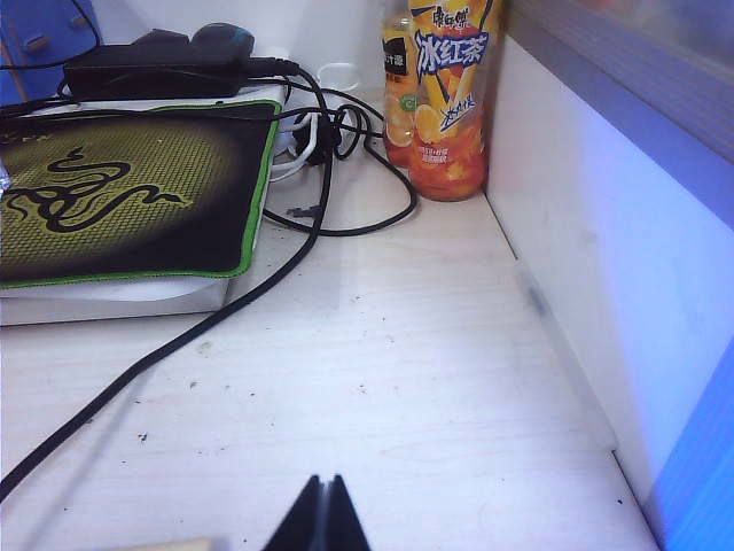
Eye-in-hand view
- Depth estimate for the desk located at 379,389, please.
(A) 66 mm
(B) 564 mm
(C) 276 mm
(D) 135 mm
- C
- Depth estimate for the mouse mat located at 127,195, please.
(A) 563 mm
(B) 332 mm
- B
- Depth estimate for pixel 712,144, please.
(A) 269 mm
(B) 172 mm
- B
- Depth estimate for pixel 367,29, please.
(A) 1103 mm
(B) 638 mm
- B
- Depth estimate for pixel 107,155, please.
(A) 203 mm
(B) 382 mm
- B
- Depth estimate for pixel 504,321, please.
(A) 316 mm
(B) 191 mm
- A
